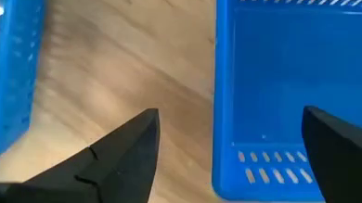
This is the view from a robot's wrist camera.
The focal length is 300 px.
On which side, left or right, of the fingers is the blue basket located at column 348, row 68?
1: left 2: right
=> 2
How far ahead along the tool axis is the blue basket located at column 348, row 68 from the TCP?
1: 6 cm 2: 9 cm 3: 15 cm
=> 2
